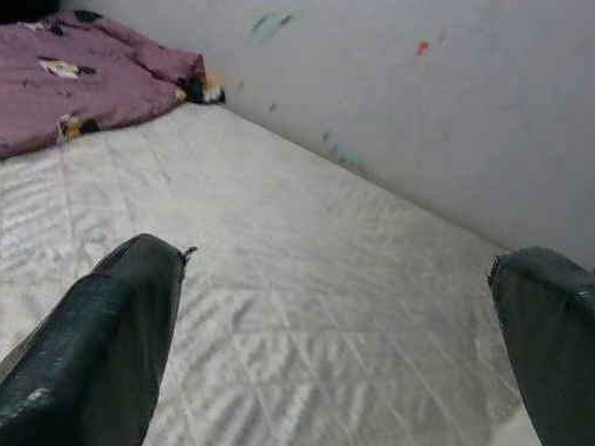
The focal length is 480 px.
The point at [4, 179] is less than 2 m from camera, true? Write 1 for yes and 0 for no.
1

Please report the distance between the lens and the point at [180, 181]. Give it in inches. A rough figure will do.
40 in.

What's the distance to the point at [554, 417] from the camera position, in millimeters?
79 mm.

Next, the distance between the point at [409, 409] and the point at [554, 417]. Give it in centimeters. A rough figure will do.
67 cm.

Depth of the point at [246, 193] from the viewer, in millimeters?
1076 mm.

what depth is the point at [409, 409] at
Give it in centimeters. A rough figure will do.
69 cm.

